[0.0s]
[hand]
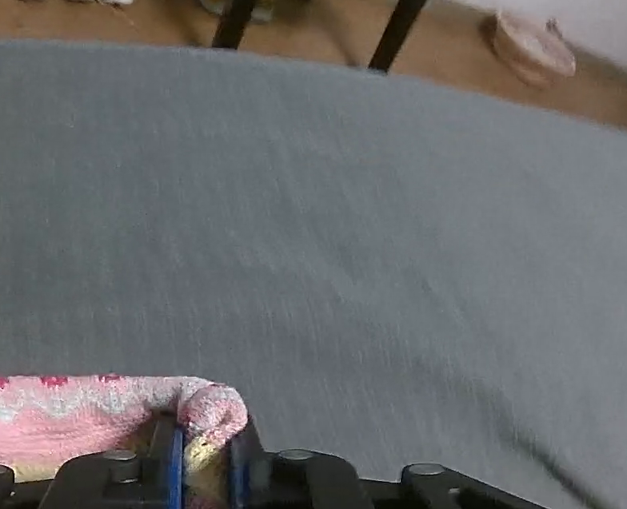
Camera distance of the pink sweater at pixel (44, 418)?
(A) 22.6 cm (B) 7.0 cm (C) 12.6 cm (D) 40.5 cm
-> C
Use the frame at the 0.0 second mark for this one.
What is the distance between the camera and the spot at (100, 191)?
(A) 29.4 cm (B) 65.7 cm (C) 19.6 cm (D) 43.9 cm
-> C
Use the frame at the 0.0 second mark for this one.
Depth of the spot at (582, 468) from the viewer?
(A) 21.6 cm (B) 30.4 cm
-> A
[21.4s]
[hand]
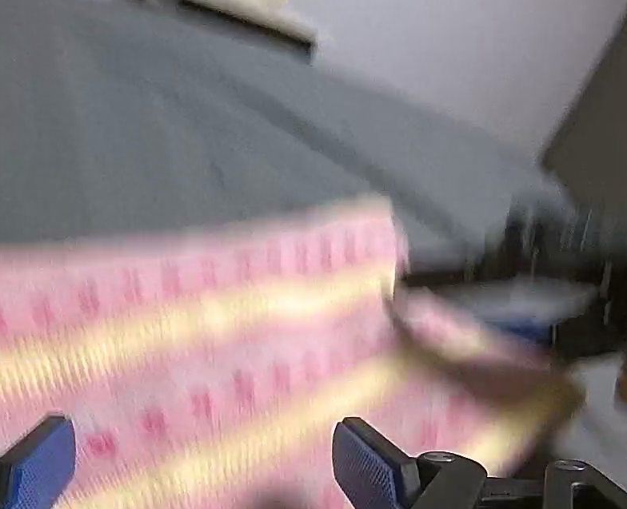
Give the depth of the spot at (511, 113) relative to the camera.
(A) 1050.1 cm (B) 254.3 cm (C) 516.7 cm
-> B
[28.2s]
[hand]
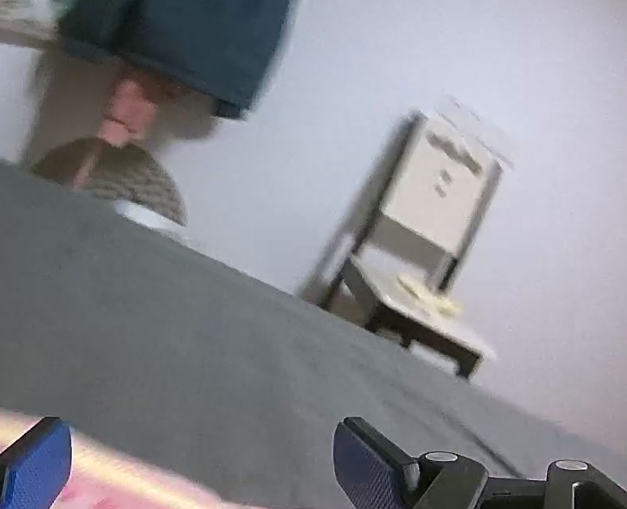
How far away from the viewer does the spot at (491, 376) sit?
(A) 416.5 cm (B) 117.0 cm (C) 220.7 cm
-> C
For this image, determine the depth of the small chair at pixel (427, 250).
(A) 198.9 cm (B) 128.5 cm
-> A
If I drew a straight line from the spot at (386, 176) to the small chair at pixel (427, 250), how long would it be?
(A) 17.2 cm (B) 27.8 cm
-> B
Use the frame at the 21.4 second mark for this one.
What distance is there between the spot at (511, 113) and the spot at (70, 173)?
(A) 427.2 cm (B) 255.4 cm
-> B
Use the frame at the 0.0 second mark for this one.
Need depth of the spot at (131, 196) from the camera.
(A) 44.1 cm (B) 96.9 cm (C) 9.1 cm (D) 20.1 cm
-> D
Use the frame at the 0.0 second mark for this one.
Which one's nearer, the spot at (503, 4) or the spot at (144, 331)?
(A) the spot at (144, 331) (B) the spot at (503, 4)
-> A
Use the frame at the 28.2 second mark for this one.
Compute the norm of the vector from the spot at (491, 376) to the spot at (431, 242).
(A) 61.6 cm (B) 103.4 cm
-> A
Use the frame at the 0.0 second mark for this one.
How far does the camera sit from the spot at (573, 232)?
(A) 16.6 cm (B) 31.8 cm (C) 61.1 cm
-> B
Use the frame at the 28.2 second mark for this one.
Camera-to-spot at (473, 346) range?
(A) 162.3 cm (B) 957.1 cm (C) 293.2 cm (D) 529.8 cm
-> A
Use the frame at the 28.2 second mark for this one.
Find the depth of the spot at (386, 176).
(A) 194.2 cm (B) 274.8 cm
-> A
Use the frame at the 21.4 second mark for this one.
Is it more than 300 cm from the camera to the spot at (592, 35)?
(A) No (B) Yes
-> A
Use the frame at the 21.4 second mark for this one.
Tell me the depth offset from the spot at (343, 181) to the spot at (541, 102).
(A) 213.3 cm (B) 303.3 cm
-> A
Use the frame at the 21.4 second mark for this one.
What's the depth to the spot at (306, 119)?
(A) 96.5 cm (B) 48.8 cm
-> B
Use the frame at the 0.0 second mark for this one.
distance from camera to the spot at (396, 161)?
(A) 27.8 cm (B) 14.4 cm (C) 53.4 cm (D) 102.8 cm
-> A
